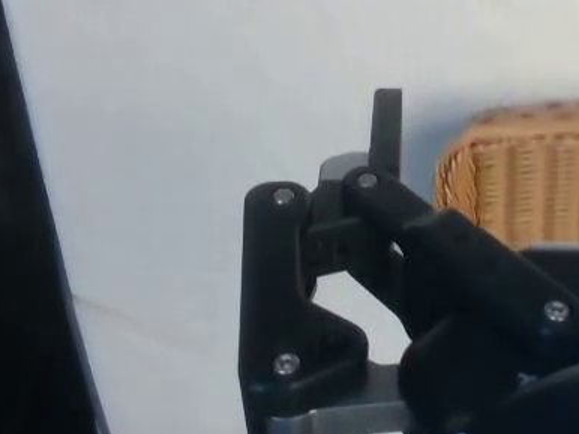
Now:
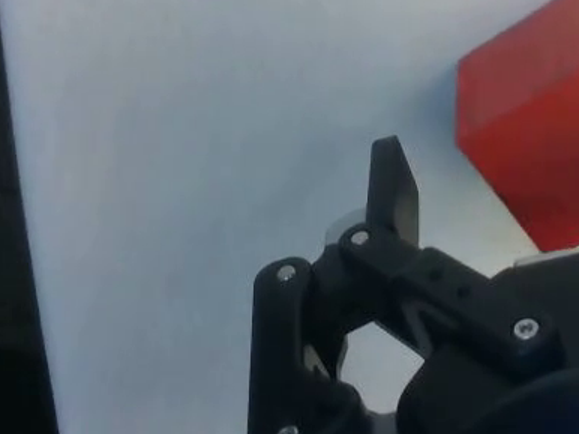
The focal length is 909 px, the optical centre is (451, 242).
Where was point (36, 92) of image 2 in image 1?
out of view
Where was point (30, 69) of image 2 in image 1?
out of view
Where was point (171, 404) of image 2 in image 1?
[84, 9]
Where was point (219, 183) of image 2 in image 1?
out of view
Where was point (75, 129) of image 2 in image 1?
out of view
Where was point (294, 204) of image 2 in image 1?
out of view
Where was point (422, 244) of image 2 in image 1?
out of view
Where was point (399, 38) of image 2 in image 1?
out of view
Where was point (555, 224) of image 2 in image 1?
out of view
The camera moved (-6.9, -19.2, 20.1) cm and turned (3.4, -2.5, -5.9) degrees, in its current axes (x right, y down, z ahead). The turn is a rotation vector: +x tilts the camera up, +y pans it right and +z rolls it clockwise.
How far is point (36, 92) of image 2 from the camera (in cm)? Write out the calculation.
Match in image 1: out of view, so can't triangulate
Depth ~ 28.8 cm
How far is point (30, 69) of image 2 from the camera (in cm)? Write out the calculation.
Match in image 1: out of view, so can't triangulate
Depth ~ 28.4 cm
